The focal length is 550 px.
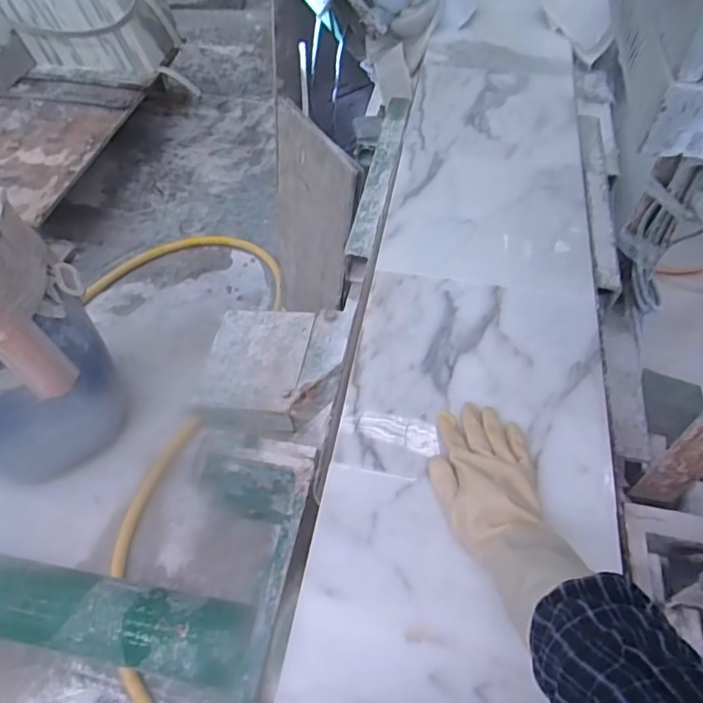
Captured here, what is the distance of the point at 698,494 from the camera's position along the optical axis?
0.783 meters

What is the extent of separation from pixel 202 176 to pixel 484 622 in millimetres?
1900

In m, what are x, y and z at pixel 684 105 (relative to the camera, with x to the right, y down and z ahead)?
(0.191, -0.141, 0.318)

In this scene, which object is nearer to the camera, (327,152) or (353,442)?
(353,442)

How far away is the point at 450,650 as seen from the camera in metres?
0.495

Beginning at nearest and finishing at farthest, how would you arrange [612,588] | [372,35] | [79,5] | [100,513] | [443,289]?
[612,588] → [443,289] → [372,35] → [100,513] → [79,5]

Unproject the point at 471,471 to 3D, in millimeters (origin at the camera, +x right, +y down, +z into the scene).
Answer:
(121, 121, 558)

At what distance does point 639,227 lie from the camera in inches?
31.91

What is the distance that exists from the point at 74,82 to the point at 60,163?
0.489 m

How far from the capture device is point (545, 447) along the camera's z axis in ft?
2.025

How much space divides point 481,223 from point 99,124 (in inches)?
63.08

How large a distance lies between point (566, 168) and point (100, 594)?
0.895 meters

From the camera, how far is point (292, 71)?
158.3cm

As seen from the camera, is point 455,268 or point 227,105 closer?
point 455,268

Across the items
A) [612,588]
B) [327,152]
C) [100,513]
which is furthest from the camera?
[100,513]

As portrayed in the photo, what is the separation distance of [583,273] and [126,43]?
76.15 inches

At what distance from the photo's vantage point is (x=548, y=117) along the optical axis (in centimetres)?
98.5

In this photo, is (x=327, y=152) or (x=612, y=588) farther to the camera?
(x=327, y=152)

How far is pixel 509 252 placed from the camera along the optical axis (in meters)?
0.792

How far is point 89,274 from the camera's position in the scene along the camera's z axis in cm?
181.4

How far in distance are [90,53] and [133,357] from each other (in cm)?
123.2

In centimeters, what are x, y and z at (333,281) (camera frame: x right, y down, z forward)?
(-4.1, -15.7, 124.5)

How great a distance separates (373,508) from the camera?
572mm
